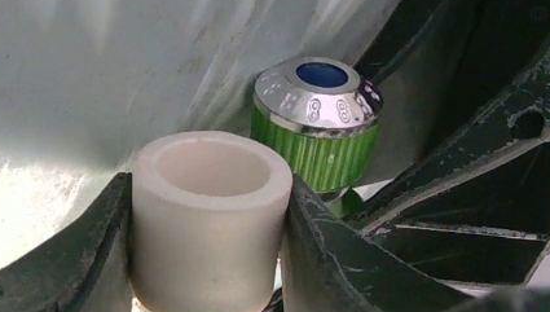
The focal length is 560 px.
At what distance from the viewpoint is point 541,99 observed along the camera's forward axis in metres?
0.160

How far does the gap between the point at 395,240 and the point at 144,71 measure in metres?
0.101

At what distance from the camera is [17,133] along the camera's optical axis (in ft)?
0.363

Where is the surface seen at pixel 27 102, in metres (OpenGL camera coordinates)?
(-0.050, 0.011, -0.107)

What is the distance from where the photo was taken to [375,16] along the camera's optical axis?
21.3 cm

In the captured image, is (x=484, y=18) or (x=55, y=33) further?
(x=484, y=18)

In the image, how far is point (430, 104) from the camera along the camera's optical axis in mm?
216

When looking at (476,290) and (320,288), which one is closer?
(320,288)

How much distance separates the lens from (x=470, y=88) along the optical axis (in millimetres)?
206

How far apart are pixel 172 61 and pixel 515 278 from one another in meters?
0.135

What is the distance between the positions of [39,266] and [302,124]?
0.290 ft

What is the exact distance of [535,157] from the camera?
0.181 metres

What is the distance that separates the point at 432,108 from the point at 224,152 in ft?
0.381

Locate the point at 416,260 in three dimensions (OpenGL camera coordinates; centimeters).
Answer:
(4.7, -3.5, -19.6)

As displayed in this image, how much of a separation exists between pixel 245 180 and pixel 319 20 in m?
0.074

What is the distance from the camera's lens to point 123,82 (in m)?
0.126

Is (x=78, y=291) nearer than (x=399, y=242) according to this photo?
Yes

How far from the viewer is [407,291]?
0.077 meters

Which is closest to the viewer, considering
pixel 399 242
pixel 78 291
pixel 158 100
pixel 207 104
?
pixel 78 291

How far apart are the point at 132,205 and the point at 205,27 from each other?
0.047 meters

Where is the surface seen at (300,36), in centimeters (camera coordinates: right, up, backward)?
(0.8, 3.8, -17.7)

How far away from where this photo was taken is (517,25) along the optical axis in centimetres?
18.8

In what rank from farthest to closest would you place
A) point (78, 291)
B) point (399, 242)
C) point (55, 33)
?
point (399, 242)
point (55, 33)
point (78, 291)
